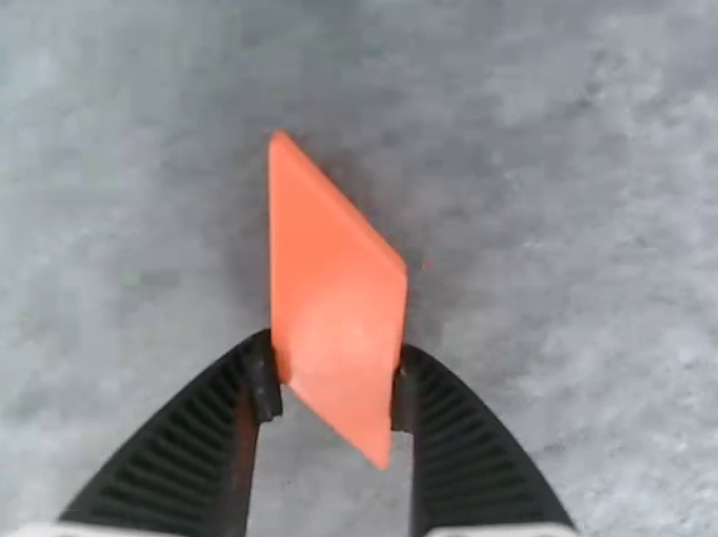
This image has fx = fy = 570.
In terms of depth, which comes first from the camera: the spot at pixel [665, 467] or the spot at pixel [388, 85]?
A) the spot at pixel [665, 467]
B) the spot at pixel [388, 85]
B
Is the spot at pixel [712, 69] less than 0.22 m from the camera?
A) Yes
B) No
A
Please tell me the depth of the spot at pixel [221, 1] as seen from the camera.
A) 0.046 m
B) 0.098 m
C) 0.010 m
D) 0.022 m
B
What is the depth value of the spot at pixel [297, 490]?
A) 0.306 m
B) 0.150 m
B
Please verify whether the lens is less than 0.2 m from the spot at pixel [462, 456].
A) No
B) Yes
B
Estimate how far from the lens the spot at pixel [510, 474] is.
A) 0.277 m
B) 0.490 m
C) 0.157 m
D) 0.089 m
D
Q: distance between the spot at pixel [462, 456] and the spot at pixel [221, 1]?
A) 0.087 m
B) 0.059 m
A
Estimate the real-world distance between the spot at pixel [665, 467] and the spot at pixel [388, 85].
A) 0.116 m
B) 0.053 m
A
